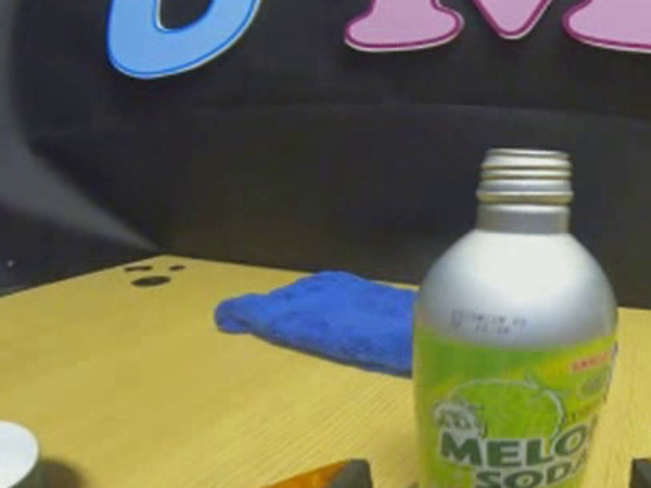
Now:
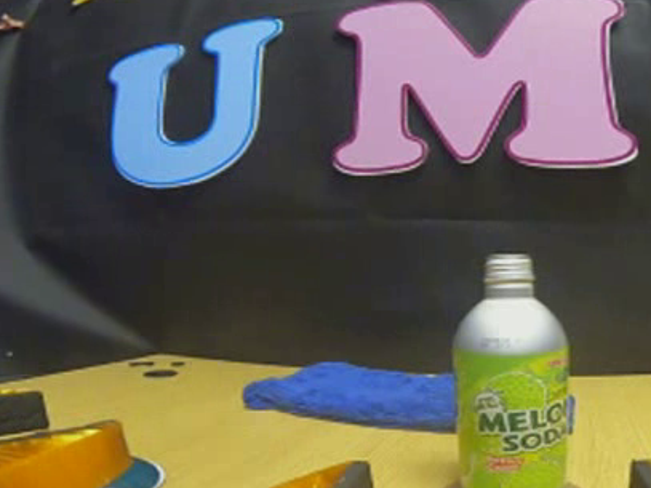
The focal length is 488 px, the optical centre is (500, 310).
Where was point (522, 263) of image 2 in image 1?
[556, 167]
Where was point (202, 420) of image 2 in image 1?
[168, 347]
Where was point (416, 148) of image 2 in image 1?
[448, 20]
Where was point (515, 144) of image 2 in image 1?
[577, 20]
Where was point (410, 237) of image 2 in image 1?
[436, 124]
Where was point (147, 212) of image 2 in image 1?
[144, 105]
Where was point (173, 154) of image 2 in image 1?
[168, 41]
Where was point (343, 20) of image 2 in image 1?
out of view
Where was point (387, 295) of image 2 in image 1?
[406, 193]
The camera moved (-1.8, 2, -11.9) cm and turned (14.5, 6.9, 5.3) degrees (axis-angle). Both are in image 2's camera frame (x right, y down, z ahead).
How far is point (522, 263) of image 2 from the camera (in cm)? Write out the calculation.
Match in image 1: (556, 167)
Lens distortion: too large to triangulate
Depth by eye ≈ 26.6 cm
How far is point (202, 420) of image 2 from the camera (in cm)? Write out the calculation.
Match in image 1: (168, 347)
Lens distortion: too large to triangulate
Depth by eye ≈ 40.0 cm
